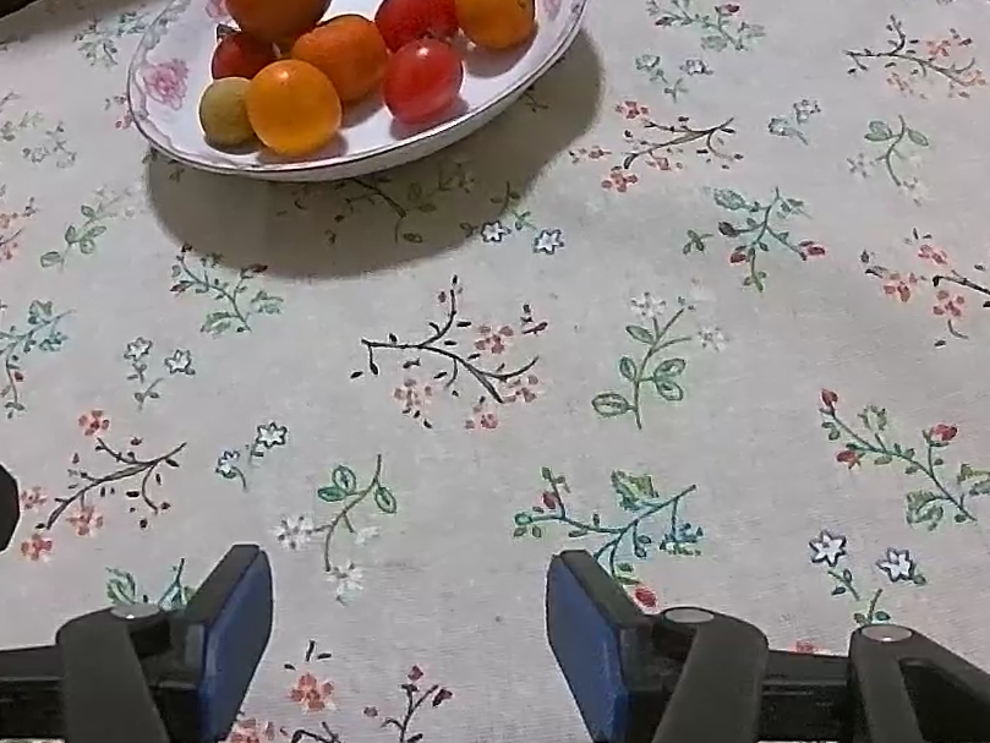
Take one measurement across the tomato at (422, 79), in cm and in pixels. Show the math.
Real size ≈ 2.9 cm
Endpoints: (385, 98), (461, 60)
Size in the image = √((461 − 385)² + (98 − 60)²) = 85 px
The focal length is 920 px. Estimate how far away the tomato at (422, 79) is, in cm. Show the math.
Depth = focal length × real size ÷ size in the image = 920 × 2.9 ÷ 85 = 31.4 cm
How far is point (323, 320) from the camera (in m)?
0.281
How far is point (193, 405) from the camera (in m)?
0.271
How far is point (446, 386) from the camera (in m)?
0.256
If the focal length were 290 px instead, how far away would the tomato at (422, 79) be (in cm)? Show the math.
Depth = focal length × real size ÷ size in the image = 290 × 2.9 ÷ 85 = 9.9 cm
